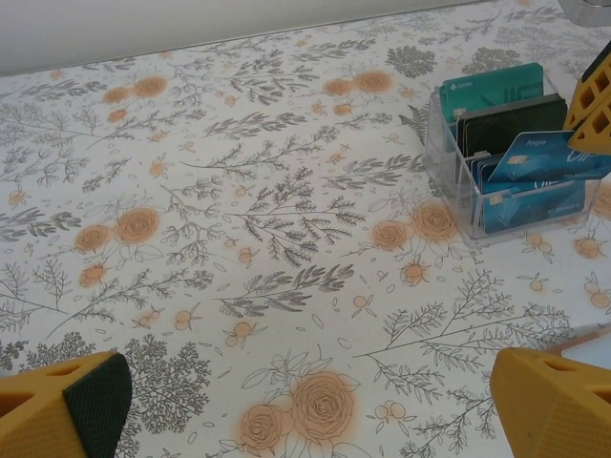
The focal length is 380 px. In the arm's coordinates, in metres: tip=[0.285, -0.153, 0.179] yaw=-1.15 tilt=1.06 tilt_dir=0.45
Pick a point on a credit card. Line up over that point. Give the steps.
Credit card: at (539, 157)
Going straight down, the gripper lands at: (325, 442)
Offset right in the picture ≈ 0.162 m
Offset up in the picture ≈ 0.168 m
Picture right, in the arm's axes = (cos(yaw), sin(yaw)) = (cos(-1.15), sin(-1.15)) = (0.408, -0.913)
Picture up, in the arm's axes = (-sin(yaw), cos(yaw)) = (0.913, 0.408)
Move = offset right · picture right + offset up · picture up = 0.162 · (0.408, -0.913) + 0.168 · (0.913, 0.408) = (0.219, -0.079) m
New position = tip + move = (0.285, -0.153) + (0.219, -0.079) = (0.504, -0.232) m
Distance to move = √(0.219² + (-0.079)²) = 0.233 m
Lined up before the move (within 0.02 m)? 0.233 ≥ 0.02, so no
